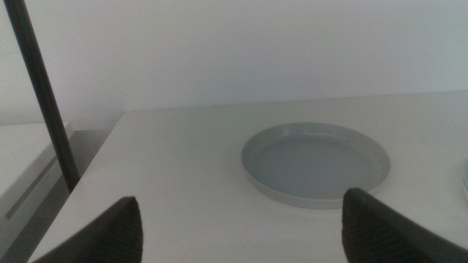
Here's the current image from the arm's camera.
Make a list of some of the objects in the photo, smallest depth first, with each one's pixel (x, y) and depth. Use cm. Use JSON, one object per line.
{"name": "black metal pole", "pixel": [18, 15], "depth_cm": 35.3}
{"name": "gray round tray", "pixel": [309, 165], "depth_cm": 44.2}

